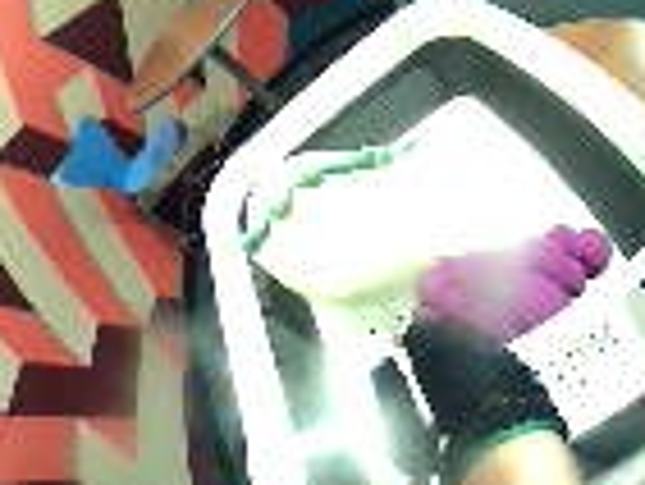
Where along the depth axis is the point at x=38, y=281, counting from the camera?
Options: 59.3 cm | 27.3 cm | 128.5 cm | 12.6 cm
128.5 cm
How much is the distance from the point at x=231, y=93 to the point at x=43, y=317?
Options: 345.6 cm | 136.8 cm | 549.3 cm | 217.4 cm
217.4 cm
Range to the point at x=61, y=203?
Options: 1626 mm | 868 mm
1626 mm
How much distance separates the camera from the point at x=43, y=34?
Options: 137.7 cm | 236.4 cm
137.7 cm
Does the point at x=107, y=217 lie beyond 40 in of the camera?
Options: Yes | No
Yes
